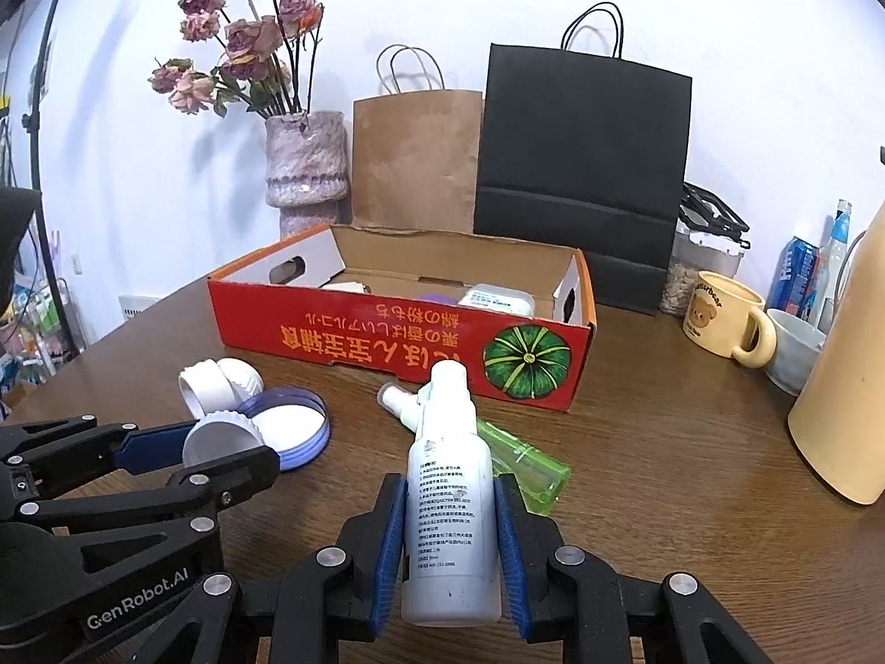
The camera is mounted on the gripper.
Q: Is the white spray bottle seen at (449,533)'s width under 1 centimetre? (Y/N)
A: N
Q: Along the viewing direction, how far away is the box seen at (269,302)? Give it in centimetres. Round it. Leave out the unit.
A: 28
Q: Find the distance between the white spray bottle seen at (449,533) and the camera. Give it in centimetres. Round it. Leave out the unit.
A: 10
